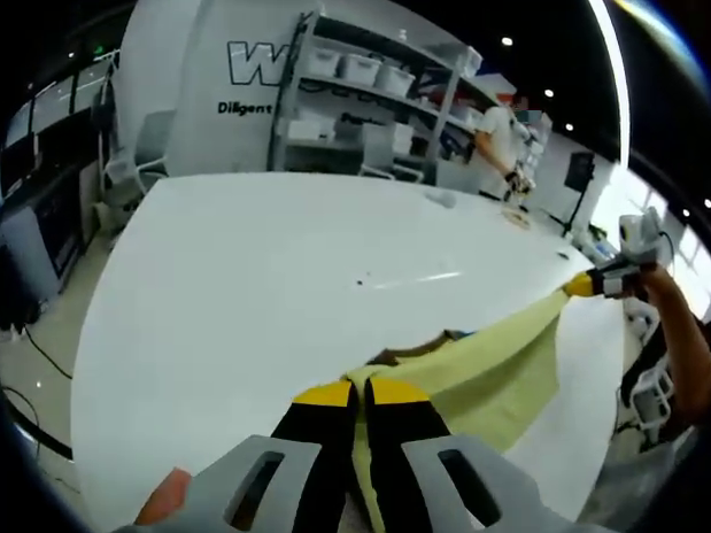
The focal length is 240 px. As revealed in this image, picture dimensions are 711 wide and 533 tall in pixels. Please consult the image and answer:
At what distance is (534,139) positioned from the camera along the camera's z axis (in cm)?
308.9

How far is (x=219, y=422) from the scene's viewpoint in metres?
0.183

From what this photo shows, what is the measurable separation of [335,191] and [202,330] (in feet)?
1.955

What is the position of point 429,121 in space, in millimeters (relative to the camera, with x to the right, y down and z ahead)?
(932, -1868, 2634)

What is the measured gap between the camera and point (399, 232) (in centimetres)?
61.1

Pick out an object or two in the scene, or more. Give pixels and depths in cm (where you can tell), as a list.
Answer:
- white worktop (276, 280): 37.2 cm
- yellow garment (494, 367)

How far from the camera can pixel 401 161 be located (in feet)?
7.123

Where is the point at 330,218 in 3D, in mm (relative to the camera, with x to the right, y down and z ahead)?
(-62, -116, 584)

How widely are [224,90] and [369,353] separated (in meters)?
2.444

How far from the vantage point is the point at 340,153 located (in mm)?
2388

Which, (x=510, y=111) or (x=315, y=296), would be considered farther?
(x=510, y=111)

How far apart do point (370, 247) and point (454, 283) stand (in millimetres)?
194

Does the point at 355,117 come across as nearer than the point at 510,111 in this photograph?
No

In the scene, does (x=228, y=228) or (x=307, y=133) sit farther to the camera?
(x=307, y=133)

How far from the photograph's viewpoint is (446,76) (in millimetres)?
1986

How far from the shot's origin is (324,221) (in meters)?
0.566

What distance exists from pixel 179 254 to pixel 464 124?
283.2 cm

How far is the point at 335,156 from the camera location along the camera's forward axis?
2395mm
